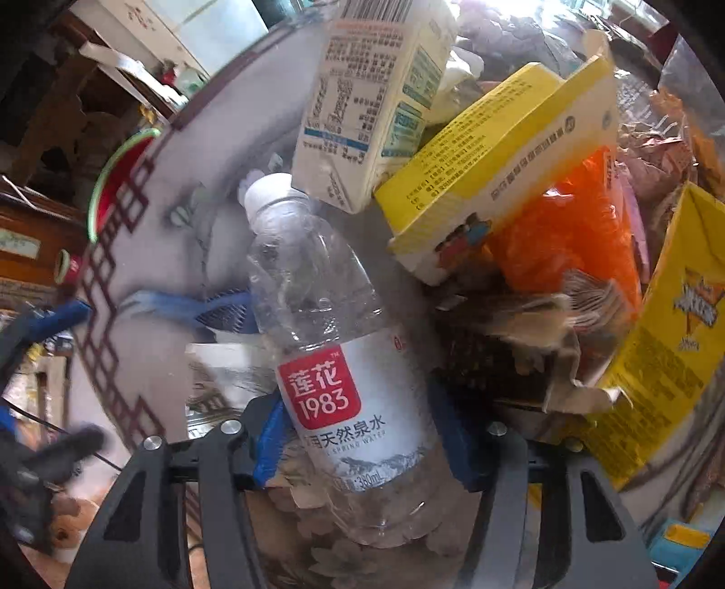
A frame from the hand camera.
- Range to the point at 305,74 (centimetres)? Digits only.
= 16.4
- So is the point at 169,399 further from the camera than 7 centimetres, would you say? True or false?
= True
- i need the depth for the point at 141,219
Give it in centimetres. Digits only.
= 18.0
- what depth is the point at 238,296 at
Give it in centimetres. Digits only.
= 15.2
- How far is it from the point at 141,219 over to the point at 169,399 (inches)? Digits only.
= 6.1
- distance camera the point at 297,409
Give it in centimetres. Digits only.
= 8.8
